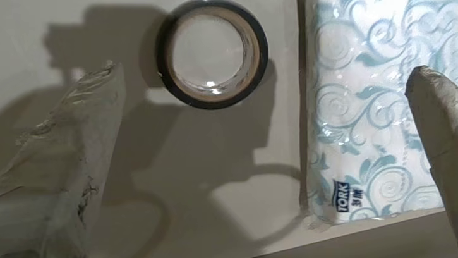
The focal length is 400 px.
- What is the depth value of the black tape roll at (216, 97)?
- 25.8 centimetres from the camera.
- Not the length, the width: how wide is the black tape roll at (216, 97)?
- 6.9 centimetres, roughly.
